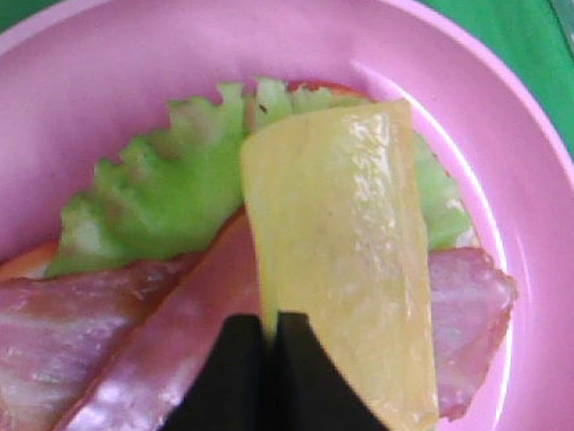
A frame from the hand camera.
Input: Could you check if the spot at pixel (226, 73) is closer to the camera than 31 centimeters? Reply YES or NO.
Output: YES
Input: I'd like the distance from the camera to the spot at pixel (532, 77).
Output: 21.9 centimeters
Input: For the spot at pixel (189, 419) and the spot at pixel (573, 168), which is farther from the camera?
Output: the spot at pixel (573, 168)
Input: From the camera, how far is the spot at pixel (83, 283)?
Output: 14.4 centimeters
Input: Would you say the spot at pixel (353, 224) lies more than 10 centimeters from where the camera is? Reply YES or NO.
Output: YES
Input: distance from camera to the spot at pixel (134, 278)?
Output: 14.7 centimeters
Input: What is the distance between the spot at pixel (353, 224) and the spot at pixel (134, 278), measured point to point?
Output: 5.1 centimeters
